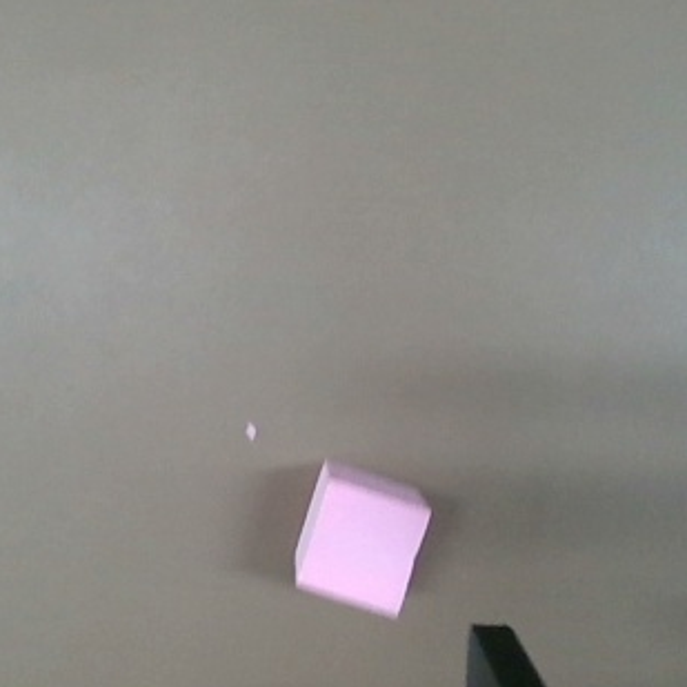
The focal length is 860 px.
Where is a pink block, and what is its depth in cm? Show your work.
Position in the image: (367, 521)
Edges: (305, 521), (415, 557)
Span in the image = √((415 − 305)² + (557 − 521)²) = 116 px
Real span ≈ 6.4 cm
Distance = focal length × real span / span in the image = 860 × 6.4 / 116 = 47.4 cm
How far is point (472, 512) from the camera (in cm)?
53.8
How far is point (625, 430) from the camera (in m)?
0.536
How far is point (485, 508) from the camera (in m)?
0.538
